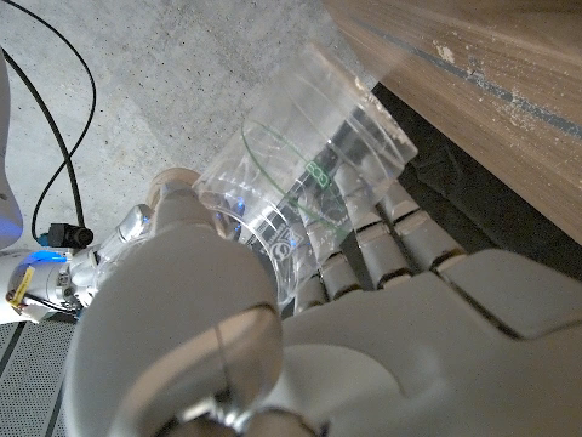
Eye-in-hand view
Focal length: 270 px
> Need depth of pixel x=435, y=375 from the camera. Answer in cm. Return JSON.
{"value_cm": 5.2}
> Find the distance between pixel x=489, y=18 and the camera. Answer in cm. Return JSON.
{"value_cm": 23.5}
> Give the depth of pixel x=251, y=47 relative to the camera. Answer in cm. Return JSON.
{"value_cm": 85.0}
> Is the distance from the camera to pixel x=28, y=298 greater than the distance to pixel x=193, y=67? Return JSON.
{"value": false}
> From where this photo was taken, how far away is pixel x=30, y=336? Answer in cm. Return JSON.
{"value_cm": 110.4}
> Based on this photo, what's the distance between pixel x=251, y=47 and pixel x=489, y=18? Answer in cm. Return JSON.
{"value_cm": 75.3}
